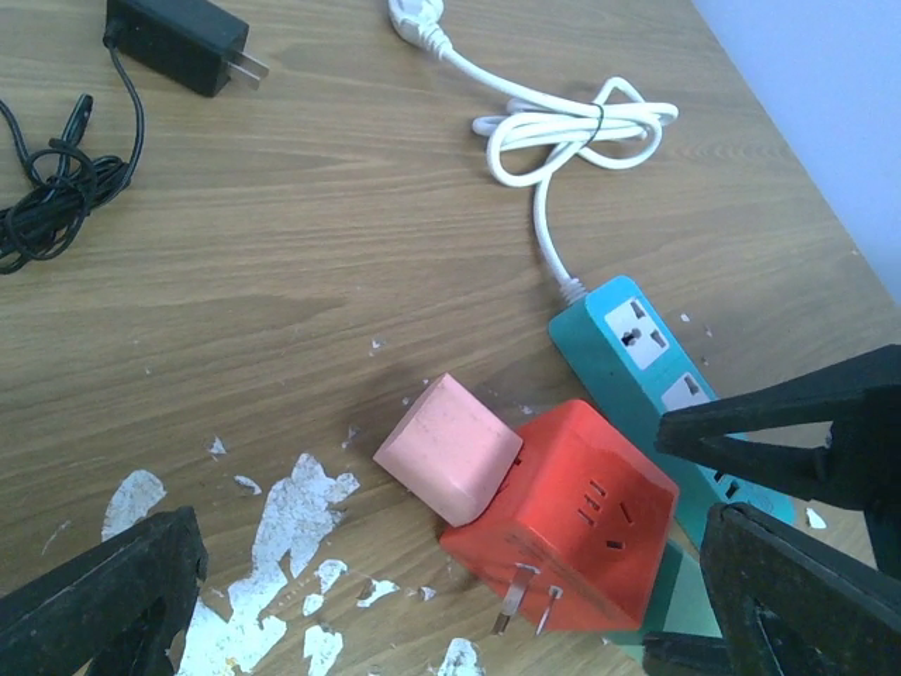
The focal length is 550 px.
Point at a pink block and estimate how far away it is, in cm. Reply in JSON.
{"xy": [448, 445], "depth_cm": 20.3}
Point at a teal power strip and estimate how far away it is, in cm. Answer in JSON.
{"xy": [641, 340], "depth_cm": 29.0}
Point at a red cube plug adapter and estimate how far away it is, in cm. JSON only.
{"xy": [577, 514], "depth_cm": 18.9}
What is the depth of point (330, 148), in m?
0.285
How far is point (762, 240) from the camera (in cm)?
47.7
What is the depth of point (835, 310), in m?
0.487
